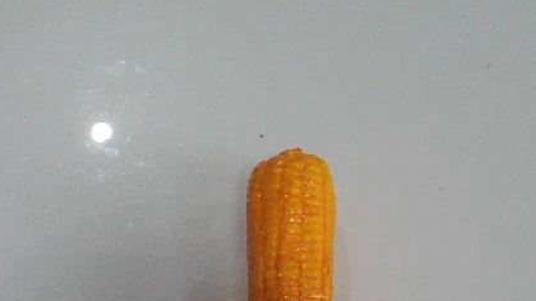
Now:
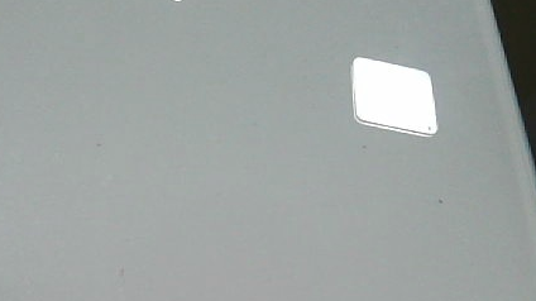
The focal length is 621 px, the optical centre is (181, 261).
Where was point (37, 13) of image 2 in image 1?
out of view
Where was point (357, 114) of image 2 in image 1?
out of view
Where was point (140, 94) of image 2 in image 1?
[311, 46]
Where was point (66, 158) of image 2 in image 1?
[218, 164]
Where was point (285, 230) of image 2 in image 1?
out of view
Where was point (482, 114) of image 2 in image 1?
out of view
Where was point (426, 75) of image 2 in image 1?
out of view
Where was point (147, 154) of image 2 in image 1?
[327, 140]
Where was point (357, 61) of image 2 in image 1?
out of view
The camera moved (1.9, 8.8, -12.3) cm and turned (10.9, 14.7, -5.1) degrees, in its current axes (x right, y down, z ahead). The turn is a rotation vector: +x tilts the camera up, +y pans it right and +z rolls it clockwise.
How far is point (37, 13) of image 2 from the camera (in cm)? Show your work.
In image 1: out of view, so can't triangulate
Depth by eye ≈ 54.3 cm
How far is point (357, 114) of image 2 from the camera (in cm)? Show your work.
In image 1: out of view, so can't triangulate
Depth by eye ≈ 55.8 cm
